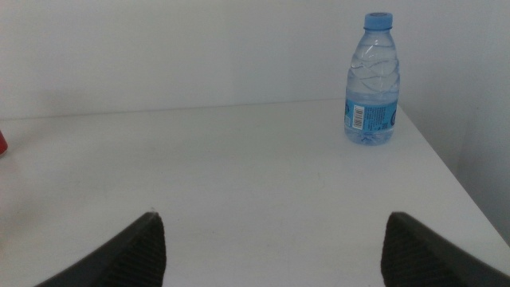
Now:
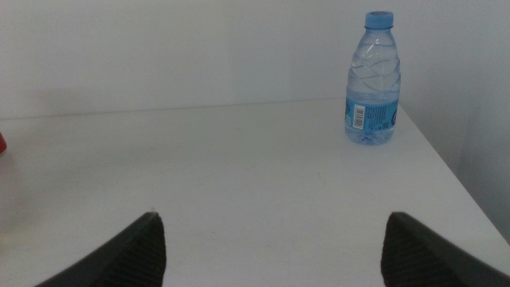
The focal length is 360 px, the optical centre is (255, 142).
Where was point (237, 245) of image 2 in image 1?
[237, 244]
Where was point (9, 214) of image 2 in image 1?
[9, 214]
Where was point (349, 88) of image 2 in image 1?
[348, 88]
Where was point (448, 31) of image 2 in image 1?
[447, 32]
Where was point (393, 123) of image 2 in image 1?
[392, 124]
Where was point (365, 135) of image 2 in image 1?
[364, 136]
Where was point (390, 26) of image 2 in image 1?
[390, 27]
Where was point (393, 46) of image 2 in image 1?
[392, 47]
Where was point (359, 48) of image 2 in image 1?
[359, 49]
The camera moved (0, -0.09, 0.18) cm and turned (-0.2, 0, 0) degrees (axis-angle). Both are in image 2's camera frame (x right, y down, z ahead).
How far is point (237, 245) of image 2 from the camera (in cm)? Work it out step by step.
Same point in image 1: (237, 244)
Lens distortion: small
Corrected for the turn = (237, 244) rotated by (0.2, 0, 0) degrees = (237, 243)
Shift in y = 243 - 245 = -2 px, too small to triangulate
Depth: about 34.8 cm
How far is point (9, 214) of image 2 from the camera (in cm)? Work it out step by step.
Same point in image 1: (9, 214)
Lens distortion: small
Corrected for the turn = (9, 214) rotated by (0.2, 0, 0) degrees = (9, 213)
Shift in y = 213 - 214 = -1 px, too small to triangulate
Depth: about 40.4 cm
